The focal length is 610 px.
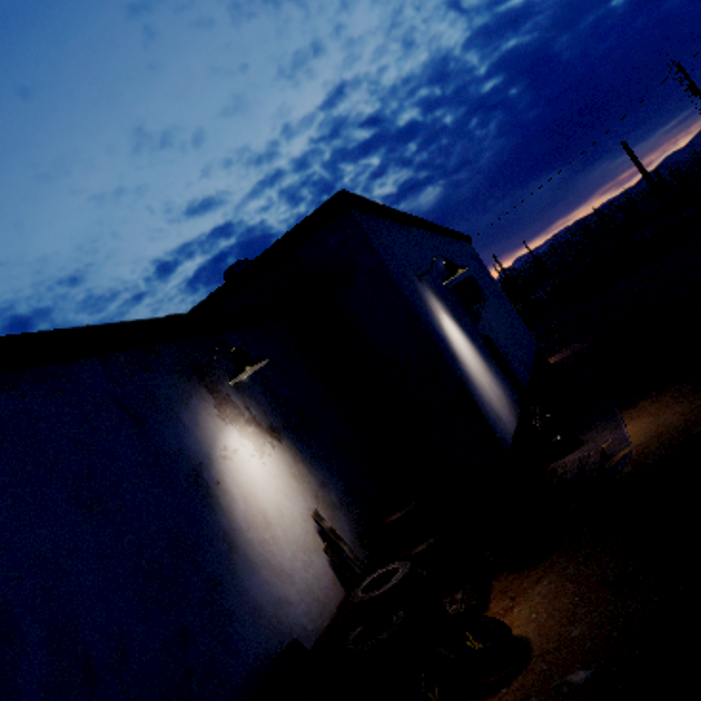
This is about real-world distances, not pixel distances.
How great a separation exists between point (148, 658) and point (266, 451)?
9.33 feet

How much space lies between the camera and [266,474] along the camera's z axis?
6.27 meters

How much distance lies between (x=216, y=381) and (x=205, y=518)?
1768 mm

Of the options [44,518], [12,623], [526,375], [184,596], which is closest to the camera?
[12,623]

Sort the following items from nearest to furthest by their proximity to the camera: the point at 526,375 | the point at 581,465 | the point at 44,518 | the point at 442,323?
1. the point at 44,518
2. the point at 581,465
3. the point at 442,323
4. the point at 526,375

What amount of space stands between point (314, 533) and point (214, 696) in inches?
93.5

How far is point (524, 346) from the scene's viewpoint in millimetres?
17298

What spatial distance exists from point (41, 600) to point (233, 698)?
168cm

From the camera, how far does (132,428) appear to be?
496 cm

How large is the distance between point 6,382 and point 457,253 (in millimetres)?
13747

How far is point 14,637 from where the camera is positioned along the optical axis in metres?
3.21

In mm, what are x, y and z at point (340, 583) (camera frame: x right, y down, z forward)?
(-117, 2445, 6325)

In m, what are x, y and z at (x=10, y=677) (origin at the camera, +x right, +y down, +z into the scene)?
(-1.85, 1.78, 3.08)

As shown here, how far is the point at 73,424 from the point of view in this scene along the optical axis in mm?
4429

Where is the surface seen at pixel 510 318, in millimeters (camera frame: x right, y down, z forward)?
(4597, -908, 18587)

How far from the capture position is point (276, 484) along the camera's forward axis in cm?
632

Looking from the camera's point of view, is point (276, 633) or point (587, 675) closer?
point (587, 675)

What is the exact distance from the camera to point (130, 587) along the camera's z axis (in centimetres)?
406

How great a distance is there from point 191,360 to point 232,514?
1735 millimetres

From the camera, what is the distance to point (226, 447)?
593cm

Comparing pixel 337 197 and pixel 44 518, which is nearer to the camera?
pixel 44 518

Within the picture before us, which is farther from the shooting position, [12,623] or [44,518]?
[44,518]

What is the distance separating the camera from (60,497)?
3.97 meters
